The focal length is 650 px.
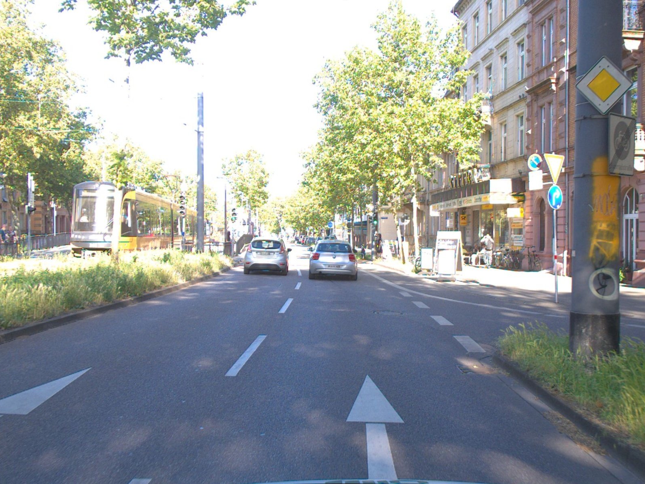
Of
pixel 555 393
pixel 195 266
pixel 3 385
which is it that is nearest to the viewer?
pixel 555 393

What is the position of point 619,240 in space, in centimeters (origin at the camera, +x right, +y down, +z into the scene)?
(1089, -6, 2358)

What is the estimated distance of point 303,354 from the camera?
8.62 meters

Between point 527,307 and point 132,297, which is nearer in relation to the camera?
point 132,297

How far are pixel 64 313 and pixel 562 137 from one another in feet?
75.1

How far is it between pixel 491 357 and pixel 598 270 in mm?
17744

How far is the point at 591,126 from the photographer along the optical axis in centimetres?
2650

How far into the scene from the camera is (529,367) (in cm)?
715

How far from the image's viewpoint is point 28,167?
5688 cm

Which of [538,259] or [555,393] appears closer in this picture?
[555,393]

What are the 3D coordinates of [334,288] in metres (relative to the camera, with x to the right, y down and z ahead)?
(0.37, 1.37, 19.88)

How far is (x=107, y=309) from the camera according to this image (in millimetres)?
12157

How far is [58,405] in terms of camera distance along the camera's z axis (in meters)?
5.87

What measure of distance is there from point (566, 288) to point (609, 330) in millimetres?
10274

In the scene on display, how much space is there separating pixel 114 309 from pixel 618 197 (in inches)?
735

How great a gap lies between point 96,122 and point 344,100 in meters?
47.4

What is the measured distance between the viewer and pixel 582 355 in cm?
658

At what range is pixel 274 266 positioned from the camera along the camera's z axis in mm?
24709

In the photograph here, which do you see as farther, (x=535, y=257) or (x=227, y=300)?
(x=535, y=257)

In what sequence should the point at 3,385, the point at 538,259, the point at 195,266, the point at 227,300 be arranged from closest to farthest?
the point at 3,385
the point at 227,300
the point at 195,266
the point at 538,259

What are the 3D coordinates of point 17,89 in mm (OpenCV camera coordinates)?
(-25136, -11966, 54469)

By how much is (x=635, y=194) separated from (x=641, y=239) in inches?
71.8

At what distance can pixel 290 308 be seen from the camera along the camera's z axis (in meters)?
14.1
